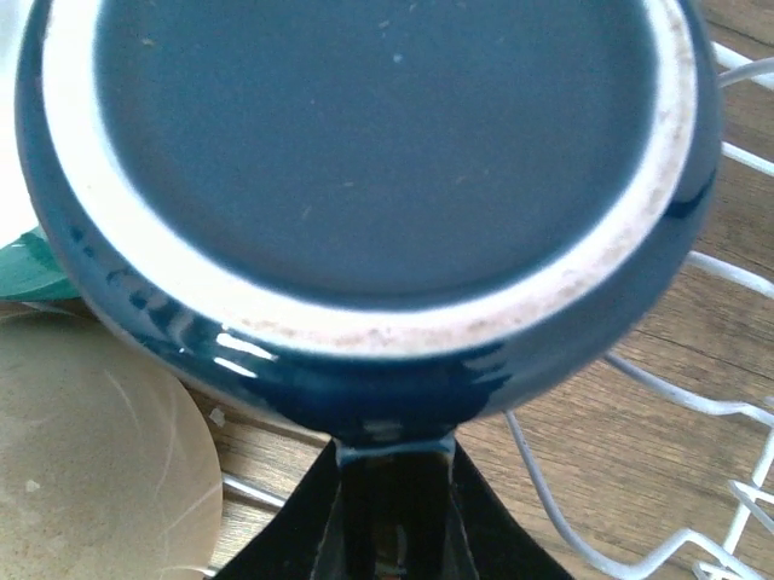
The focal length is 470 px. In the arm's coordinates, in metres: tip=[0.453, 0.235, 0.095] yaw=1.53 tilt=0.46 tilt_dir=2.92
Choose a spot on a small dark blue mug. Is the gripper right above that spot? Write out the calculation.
Small dark blue mug: at (377, 218)
Where the gripper would land: (392, 460)
Offset right in the picture ≈ -0.005 m
Offset up in the picture ≈ 0.043 m
Picture right, in the arm's axes = (cos(yaw), sin(yaw)) = (cos(1.53), sin(1.53)) = (0.041, 0.999)
Picture up, in the arm's axes = (-sin(yaw), cos(yaw)) = (-0.999, 0.041)
Move = offset right × picture right + offset up × picture up = -0.005 × (0.041, 0.999) + 0.043 × (-0.999, 0.041) = (-0.043, -0.003) m
Target = tip + move = (0.453, 0.235) + (-0.043, -0.003) = (0.410, 0.232) m
Distance to move = √((-0.043)² + (-0.003)²) = 0.043 m
Lined up (within 0.02 m)? 0.043 ≥ 0.02, so no
